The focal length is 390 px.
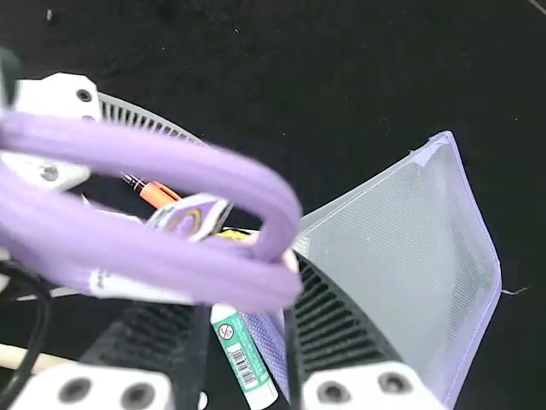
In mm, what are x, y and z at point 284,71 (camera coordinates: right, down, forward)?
(13, -103, 306)

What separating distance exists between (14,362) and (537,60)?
47.1 centimetres

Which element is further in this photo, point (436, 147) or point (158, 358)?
point (436, 147)

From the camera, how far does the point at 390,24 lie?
0.330 m

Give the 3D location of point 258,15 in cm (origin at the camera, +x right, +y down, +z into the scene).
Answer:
(-0.7, -14.9, 31.3)

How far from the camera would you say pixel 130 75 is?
0.942 feet

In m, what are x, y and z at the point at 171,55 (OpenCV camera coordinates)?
(-0.073, -0.111, 0.295)

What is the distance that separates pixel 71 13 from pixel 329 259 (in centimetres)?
26.3

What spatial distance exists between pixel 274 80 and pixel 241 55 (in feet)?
0.104

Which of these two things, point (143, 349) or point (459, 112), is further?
point (459, 112)

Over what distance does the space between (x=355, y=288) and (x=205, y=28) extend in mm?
227

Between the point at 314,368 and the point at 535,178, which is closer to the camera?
the point at 314,368

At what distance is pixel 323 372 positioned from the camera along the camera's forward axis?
0.080m

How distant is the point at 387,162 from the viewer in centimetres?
30.3

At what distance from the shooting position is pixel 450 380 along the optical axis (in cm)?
27.1

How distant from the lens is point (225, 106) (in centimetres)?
29.3

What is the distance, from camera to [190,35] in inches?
11.84

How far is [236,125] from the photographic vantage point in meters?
0.291

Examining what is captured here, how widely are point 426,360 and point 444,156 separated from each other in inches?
6.04

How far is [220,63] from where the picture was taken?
0.300 meters

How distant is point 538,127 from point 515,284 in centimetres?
13.7
